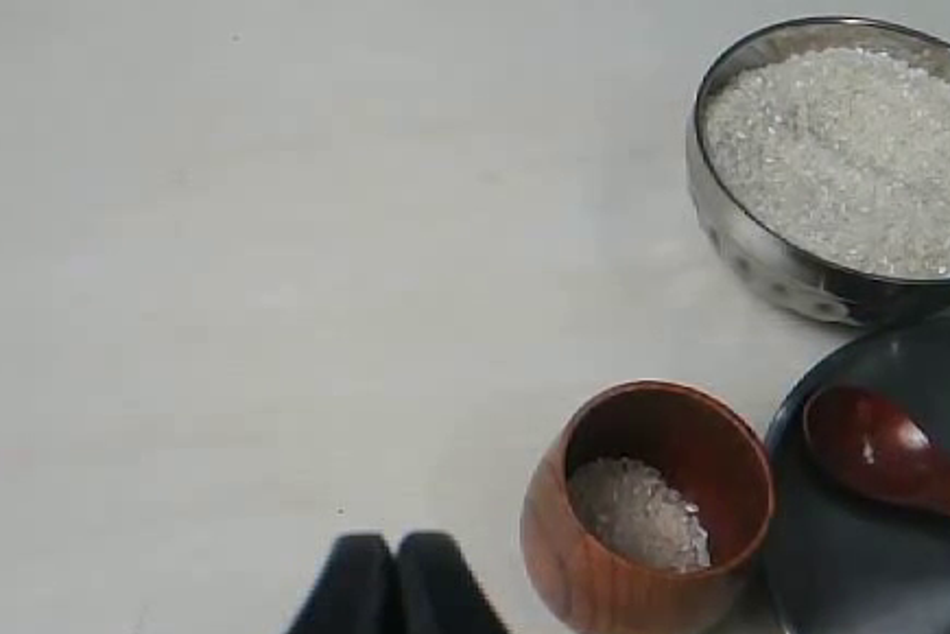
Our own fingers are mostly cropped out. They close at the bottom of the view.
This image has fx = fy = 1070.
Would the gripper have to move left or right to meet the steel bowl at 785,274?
Right.
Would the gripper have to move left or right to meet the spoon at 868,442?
Right.
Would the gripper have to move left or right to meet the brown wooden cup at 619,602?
Right.
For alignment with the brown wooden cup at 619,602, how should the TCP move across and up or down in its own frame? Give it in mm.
71 millimetres right and 120 millimetres down.
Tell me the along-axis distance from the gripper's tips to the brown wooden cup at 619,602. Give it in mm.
176 millimetres.
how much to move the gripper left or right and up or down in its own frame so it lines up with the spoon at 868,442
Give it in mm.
184 millimetres right and 113 millimetres down.
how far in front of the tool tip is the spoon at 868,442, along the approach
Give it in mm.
270 millimetres.
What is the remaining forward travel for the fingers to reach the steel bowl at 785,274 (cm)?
28.7 centimetres.
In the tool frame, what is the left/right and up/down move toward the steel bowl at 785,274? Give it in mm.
151 millimetres right and 51 millimetres down.
